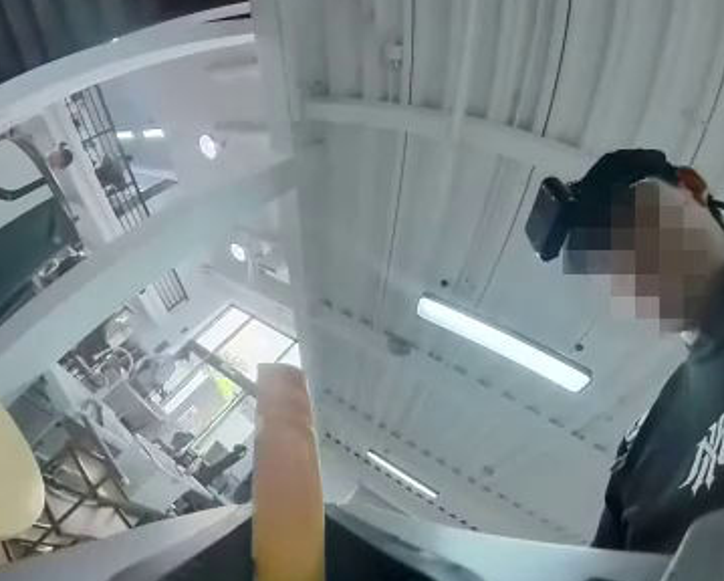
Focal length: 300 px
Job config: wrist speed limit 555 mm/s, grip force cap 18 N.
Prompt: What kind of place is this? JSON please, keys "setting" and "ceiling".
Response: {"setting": "indoor workshop or industrial-style space", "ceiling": "white corrugated panels with beams and long light fixtures"}

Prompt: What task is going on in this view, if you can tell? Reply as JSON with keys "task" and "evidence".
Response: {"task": "unclear", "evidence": "camera points upward, a person in a dark top stands nearby, no object is visibly being handled"}

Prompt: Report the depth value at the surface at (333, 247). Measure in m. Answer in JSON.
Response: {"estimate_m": 2.5}

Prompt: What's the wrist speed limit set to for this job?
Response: 555 mm/s

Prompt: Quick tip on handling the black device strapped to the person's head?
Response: Leave it alone, it's being worn

